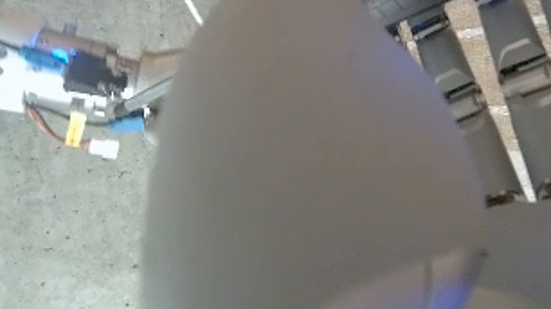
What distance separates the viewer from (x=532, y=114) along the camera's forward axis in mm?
94

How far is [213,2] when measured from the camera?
99.3cm

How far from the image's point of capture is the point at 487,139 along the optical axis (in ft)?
0.349

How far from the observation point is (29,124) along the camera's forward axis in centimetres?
86.3

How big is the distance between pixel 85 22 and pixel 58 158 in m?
0.249

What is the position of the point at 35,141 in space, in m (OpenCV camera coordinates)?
(-0.421, -0.031, 0.868)

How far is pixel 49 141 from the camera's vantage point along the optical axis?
880 millimetres

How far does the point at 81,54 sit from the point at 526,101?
0.335 m

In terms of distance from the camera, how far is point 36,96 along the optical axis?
1.172 ft

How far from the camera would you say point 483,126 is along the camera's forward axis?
4.30 inches

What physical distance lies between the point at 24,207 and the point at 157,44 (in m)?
0.367

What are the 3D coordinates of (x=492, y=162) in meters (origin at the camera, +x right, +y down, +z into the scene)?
(0.061, 0.003, 0.102)

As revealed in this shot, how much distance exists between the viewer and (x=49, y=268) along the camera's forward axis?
894 mm

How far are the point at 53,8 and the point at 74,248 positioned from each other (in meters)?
0.425

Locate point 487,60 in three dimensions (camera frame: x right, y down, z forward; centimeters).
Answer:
(28.7, -11.8, 48.7)

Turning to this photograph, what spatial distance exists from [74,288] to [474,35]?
85.0 cm

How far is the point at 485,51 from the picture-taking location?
488 millimetres
